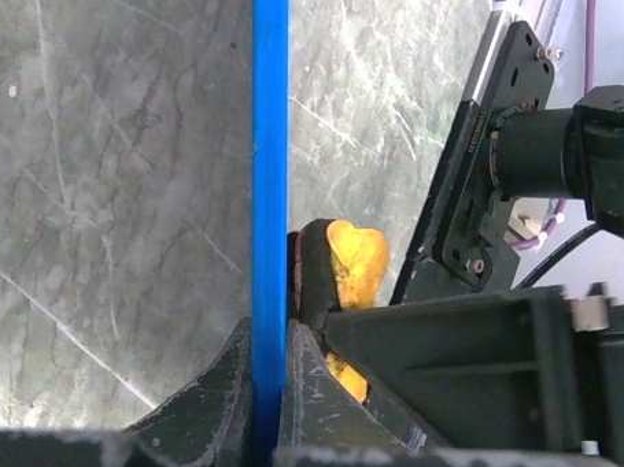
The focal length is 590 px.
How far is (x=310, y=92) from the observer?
327 millimetres

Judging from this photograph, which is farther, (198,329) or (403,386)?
(198,329)

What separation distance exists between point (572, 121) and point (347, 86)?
0.153 m

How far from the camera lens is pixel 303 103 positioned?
1.064 feet

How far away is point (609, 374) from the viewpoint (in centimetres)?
15.8

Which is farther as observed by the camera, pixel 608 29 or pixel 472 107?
pixel 608 29

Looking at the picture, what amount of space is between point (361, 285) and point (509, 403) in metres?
0.068

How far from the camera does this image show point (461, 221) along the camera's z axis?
419mm

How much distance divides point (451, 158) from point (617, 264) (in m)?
0.348

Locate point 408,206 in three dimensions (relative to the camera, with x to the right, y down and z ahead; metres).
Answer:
(0.063, -0.018, 0.392)

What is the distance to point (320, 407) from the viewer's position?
8.8cm

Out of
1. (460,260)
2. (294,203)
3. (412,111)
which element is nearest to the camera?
(294,203)

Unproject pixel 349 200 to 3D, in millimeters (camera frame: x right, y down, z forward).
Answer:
(22, -19, 354)

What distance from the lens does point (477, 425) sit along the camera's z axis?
19.0 centimetres

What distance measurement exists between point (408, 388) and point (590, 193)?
0.234 meters

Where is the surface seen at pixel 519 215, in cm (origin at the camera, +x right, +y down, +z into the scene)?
(16.8, -1.4, 48.4)

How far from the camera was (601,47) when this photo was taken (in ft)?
1.860

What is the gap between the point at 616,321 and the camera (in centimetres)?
15.9

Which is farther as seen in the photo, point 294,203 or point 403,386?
point 294,203

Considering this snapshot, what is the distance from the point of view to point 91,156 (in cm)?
24.6

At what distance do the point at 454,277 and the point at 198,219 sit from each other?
0.216 meters

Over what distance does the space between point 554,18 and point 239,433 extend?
0.516 m

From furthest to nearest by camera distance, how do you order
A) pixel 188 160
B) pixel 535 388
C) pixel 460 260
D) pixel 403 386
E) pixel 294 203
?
pixel 460 260 > pixel 294 203 > pixel 188 160 > pixel 403 386 > pixel 535 388
